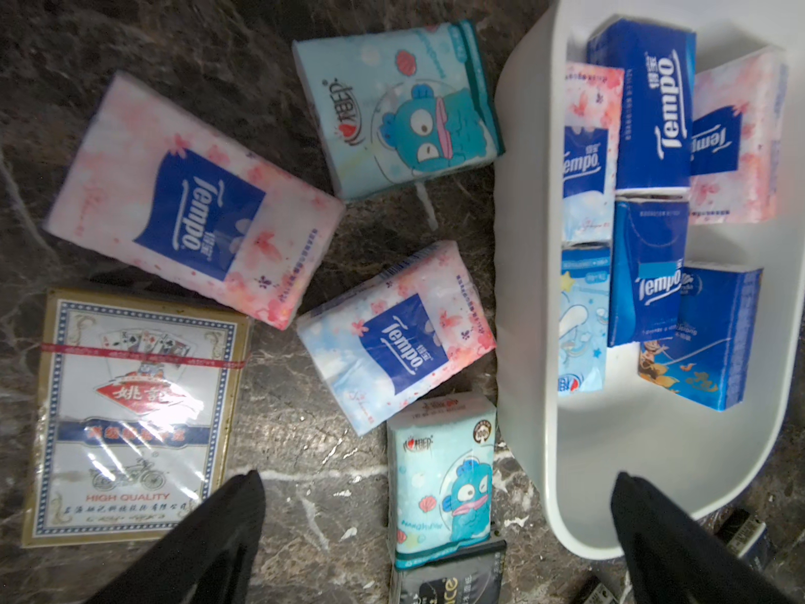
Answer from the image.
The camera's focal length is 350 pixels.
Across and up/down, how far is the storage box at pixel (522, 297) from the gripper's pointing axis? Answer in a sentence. To line the gripper up with the storage box at pixel (522, 297) in its own frame, it should move 3.3 cm right and 2.2 cm up.
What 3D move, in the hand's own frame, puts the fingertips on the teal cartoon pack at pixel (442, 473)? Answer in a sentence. Shift 0.1 cm left, 5.4 cm down and 4.7 cm forward.
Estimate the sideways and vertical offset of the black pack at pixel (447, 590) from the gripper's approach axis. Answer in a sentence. Aligning the claw with the black pack at pixel (447, 590) in the end effector's frame takes 0.1 cm right and 12.6 cm down.
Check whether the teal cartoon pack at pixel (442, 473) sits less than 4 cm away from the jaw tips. No.
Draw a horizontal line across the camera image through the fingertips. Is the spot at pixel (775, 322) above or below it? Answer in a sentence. The spot at pixel (775, 322) appears above the fingertips in the camera image.
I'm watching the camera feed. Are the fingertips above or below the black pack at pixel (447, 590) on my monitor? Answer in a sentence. In the 2D image, the fingertips are above the black pack at pixel (447, 590).
